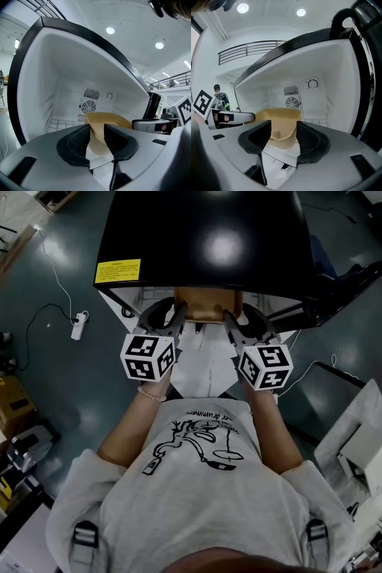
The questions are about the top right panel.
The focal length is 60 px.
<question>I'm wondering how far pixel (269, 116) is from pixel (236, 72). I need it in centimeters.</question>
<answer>363.7 cm</answer>
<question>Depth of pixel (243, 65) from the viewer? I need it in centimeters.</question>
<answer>190.4 cm</answer>
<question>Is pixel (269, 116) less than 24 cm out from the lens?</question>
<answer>Yes</answer>
